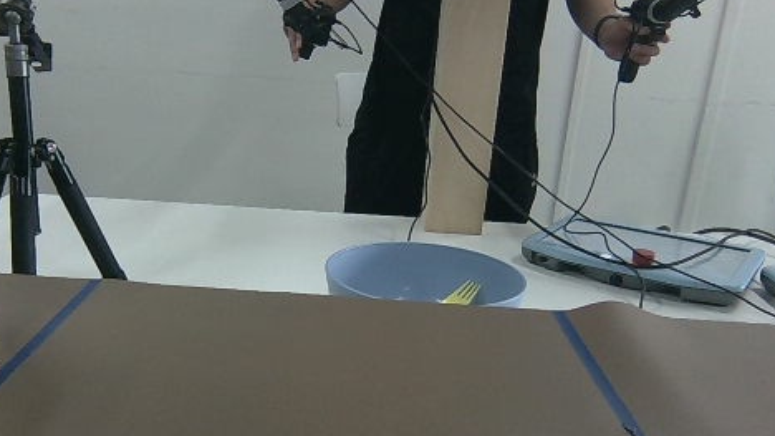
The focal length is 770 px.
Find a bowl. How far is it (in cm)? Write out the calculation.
Position in the image: (391, 269)
Edges: (326, 266), (523, 278)
Size in pixels = √((523 - 326)² + (278 - 266)²) = 197 px
Physical size ≈ 19.5 cm
Depth = focal length × physical size / size in pixels = 770 × 19.5 / 197 = 76.2 cm
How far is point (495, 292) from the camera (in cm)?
78.9
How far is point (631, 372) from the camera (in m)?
0.551
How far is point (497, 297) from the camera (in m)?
0.780
